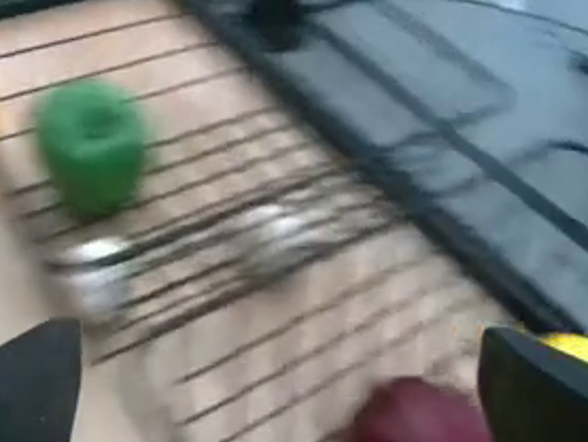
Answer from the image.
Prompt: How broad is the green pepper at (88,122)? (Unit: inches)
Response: I'd say 2.6 in.

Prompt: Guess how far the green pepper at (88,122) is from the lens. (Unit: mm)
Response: About 426 mm from the camera.

